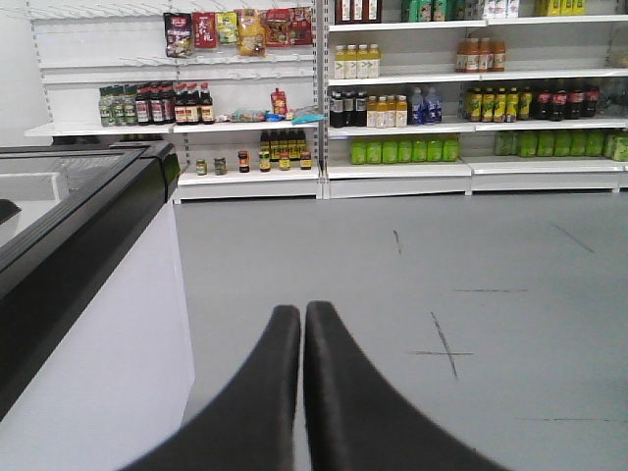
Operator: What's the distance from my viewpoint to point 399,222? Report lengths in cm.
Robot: 261.6cm.
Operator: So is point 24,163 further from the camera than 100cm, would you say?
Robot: No.
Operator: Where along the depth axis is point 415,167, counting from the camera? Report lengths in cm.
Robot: 300.3cm.
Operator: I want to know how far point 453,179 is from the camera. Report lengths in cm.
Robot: 292.2cm.
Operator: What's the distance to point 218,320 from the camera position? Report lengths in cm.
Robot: 181.7cm.
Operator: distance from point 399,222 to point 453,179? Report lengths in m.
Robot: 0.553m.
